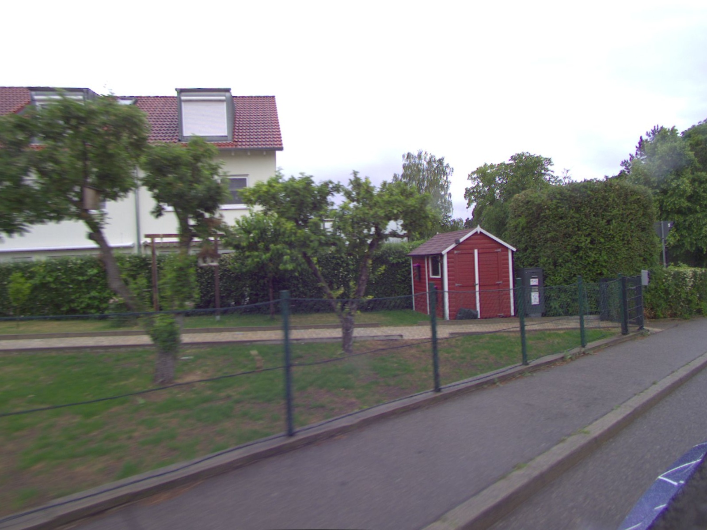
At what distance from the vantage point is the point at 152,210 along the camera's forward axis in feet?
18.7

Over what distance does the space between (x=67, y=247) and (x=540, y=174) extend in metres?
62.5

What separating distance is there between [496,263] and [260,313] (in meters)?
6.72

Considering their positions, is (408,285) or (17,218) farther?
(408,285)

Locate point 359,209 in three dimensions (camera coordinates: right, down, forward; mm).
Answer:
(90, -872, 7169)

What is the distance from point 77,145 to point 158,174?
1.03 m

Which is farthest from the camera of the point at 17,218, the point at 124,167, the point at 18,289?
the point at 18,289

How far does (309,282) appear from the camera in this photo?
13383 millimetres

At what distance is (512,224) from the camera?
13.6 m

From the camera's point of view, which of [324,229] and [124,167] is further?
[324,229]

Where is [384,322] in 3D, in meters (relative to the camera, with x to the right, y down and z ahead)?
(0.75, 1.35, 10.90)

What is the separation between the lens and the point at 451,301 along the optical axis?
11.2 m

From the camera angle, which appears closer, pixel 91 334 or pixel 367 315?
pixel 91 334

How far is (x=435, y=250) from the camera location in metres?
11.5

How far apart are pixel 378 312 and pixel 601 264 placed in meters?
5.87

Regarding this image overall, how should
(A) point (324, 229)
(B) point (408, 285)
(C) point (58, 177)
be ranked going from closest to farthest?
(C) point (58, 177), (A) point (324, 229), (B) point (408, 285)

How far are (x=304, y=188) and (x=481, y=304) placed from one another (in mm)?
6324

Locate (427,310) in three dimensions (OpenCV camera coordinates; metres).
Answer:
(2.06, 1.24, 12.59)

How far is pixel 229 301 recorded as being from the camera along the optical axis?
42.8 ft

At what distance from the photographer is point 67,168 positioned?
5.40m

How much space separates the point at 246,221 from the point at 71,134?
6.06 m

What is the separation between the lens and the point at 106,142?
493 centimetres

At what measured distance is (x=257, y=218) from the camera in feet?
35.2
